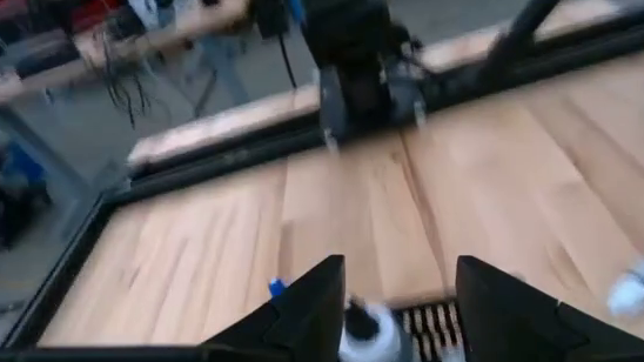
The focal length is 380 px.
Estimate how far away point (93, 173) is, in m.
2.633
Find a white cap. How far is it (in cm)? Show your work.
Position in the image: (630, 299)
Opposite edges: (612, 315), (643, 284)
Size in the image = sqrt((643 - 612)^2 + (315 - 284)^2) = 44 px
True size ≈ 2.6 cm
Depth = focal length * true size / size in the image = 380 * 2.6 / 44 = 22.5 cm
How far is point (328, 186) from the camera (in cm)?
40.8
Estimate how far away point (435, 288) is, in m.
0.284
